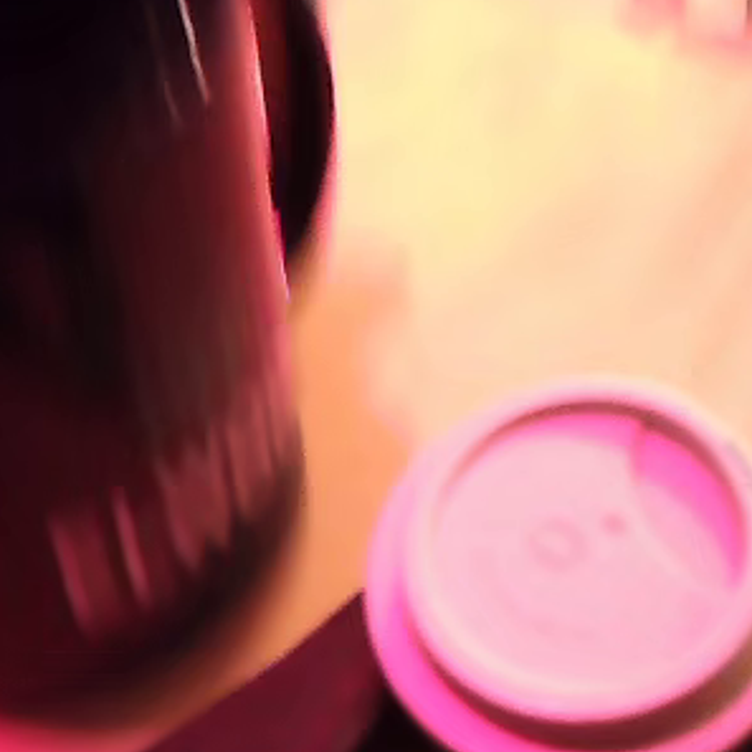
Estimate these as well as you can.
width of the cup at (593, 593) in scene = 3.2 cm
